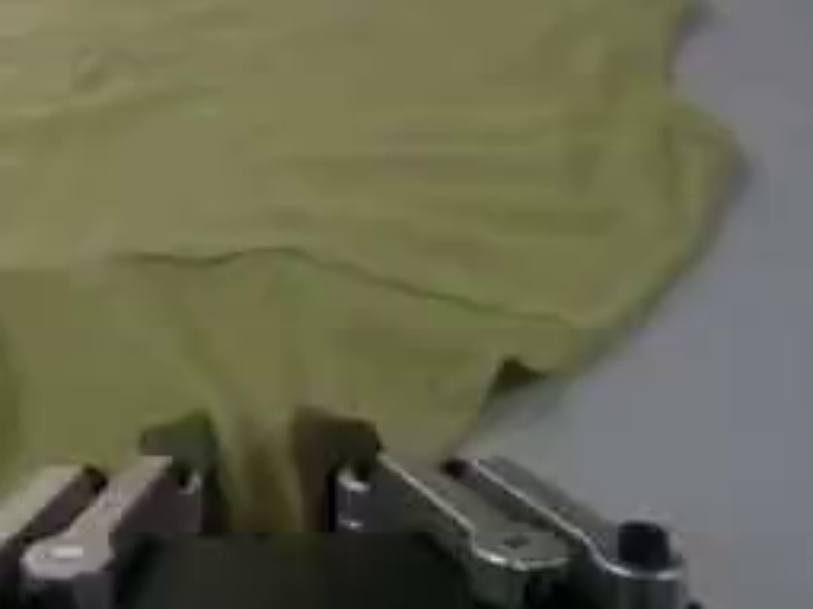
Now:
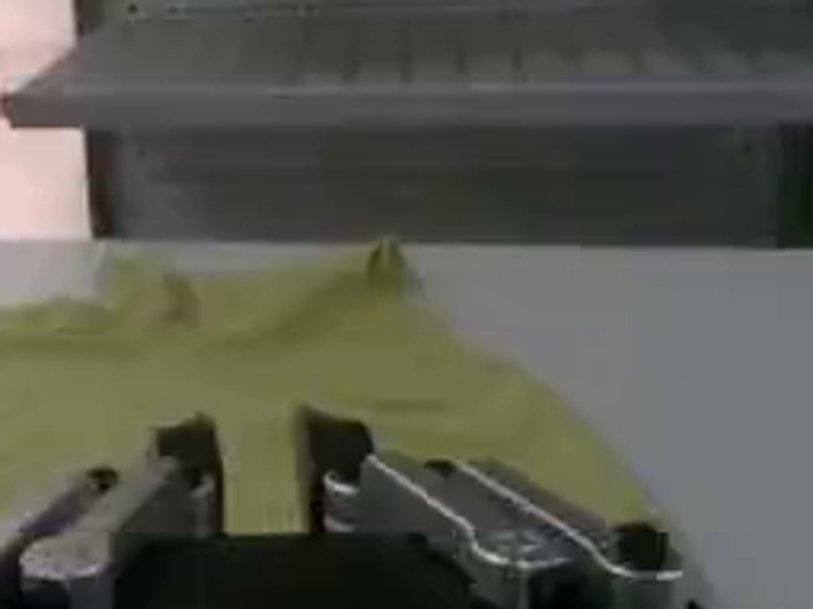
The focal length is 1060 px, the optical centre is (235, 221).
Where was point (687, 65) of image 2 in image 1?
out of view
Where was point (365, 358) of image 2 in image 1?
out of view
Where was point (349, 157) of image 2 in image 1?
out of view
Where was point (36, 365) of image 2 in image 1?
out of view
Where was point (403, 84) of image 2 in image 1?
out of view
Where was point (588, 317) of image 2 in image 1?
out of view
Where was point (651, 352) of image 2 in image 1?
out of view
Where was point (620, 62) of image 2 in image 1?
out of view
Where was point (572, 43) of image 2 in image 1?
out of view
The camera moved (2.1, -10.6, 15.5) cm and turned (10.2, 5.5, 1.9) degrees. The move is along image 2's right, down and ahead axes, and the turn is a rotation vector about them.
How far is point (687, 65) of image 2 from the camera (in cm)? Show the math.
In image 1: out of view, so can't triangulate
Depth ≈ 104.6 cm
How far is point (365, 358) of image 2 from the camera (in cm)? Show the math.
In image 1: out of view, so can't triangulate
Depth ≈ 41.4 cm
